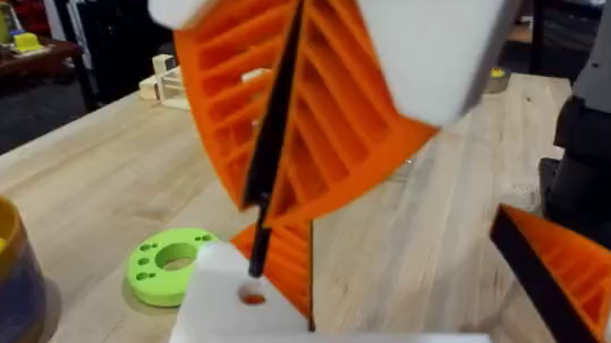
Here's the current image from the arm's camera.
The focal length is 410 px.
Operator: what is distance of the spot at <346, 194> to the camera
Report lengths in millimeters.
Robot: ~123 millimeters
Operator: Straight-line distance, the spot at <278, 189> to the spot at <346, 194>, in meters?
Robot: ~0.023 meters
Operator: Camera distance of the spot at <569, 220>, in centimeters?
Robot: ~43.3 centimeters
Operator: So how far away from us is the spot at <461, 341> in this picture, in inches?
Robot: ~3.3 inches
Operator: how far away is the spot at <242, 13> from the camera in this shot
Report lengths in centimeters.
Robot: ~12.7 centimeters
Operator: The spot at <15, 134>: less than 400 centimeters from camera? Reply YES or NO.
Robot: YES
